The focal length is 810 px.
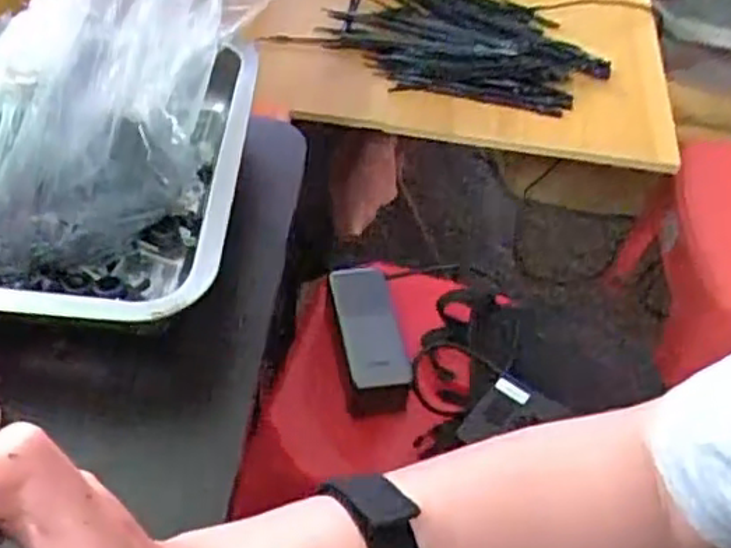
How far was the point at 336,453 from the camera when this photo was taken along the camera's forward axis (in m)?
0.70

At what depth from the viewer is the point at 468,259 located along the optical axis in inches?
63.46

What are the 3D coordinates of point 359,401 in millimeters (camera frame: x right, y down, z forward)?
(-6, 111, 718)

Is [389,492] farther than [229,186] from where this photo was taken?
No

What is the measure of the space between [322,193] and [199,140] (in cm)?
56.3

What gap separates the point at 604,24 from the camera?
109.4 centimetres

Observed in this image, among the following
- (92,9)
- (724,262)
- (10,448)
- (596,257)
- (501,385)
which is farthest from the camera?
(596,257)

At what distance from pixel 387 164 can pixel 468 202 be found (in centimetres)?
43.2

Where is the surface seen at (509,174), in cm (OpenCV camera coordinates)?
(25.3, -17.9, 149.8)

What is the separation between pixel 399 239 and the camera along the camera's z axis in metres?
1.51

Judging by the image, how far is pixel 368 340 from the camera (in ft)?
2.40

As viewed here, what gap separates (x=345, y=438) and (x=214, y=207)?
1.133ft

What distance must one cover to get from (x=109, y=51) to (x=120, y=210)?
85 millimetres

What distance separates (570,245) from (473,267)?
0.21 meters

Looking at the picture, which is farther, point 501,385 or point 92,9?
point 501,385

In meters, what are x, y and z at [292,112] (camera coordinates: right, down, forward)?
(-0.082, -0.182, 0.911)

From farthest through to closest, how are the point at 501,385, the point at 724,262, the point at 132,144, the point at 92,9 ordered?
the point at 724,262
the point at 501,385
the point at 132,144
the point at 92,9

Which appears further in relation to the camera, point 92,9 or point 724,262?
point 724,262

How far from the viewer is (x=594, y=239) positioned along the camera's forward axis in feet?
5.54

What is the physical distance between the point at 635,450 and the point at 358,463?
35.6 centimetres

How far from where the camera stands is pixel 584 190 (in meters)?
1.61

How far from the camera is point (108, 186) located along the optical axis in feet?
1.41

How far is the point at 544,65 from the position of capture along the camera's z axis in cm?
98.1
